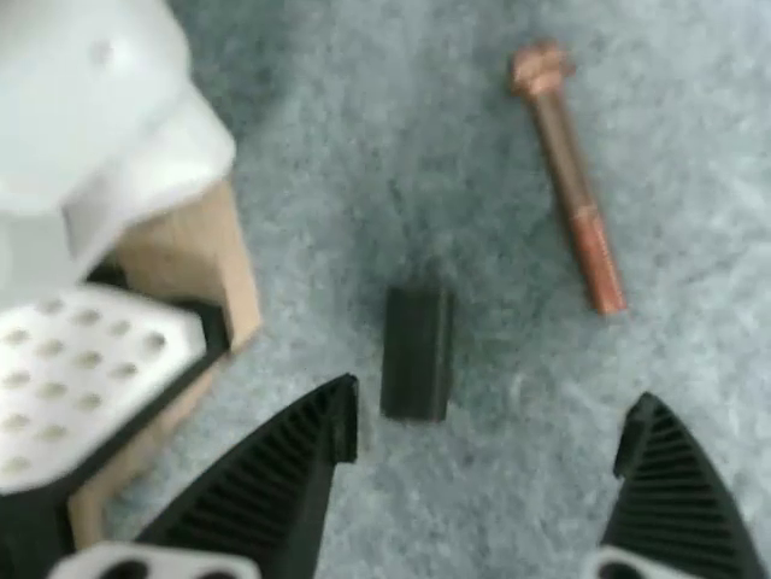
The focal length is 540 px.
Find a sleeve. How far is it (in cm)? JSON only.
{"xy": [418, 352], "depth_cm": 13.6}
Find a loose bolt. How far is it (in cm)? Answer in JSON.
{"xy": [566, 181], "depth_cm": 14.4}
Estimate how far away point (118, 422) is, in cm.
12.6
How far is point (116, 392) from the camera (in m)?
0.121
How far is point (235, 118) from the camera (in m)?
0.145
